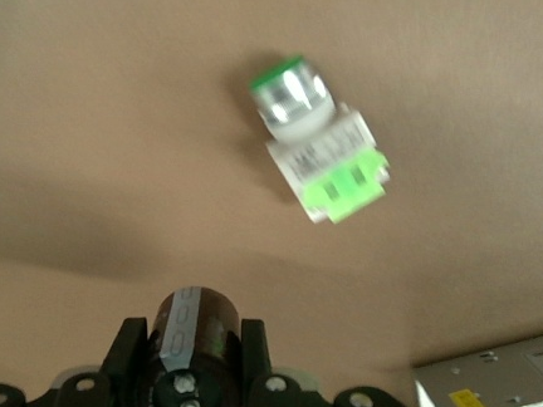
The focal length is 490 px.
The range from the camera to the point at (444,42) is 8 inches.
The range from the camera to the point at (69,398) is 4 inches.
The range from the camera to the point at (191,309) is 6 inches.
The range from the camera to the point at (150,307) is 9 inches.
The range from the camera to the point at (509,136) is 9 inches.
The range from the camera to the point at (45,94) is 7 inches.
